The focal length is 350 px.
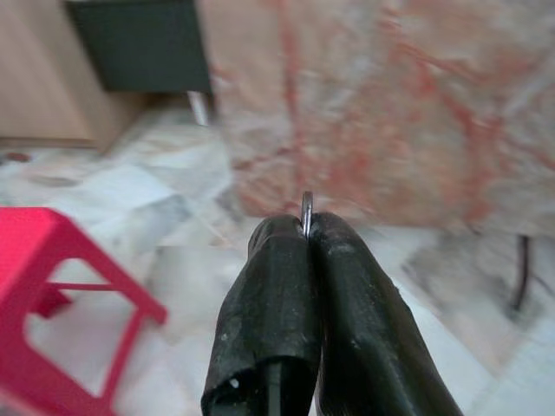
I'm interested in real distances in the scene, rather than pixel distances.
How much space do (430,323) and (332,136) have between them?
20.93 inches

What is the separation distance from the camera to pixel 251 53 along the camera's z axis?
564 millimetres

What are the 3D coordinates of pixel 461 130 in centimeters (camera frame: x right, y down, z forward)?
(31.8, -12.4, 59.0)

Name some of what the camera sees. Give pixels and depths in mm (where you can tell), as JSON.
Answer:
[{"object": "marble floor", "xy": [157, 199]}, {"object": "dark cabinet", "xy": [140, 44]}, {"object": "thin metal key ring", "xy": [305, 207]}, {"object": "red stool", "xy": [52, 261], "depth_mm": 581}, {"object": "blurred orange-veined marble board", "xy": [416, 113], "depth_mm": 584}]

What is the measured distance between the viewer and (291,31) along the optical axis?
532 mm

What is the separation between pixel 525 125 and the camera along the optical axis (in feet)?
1.858

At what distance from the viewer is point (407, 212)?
2.402ft

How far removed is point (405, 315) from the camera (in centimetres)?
6.2

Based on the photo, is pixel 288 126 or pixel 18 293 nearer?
pixel 18 293

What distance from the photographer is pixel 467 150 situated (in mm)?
612

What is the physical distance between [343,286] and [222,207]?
45.15 inches

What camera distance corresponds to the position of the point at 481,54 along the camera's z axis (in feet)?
1.667

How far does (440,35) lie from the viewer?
0.502m

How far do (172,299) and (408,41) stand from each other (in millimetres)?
817

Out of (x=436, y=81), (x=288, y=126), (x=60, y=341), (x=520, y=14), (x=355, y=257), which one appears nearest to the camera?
(x=355, y=257)

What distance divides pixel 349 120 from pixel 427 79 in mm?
138

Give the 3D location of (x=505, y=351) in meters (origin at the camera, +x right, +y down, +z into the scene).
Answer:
(0.521, 0.335, 0.783)

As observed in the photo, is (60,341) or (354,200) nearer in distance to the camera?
(354,200)
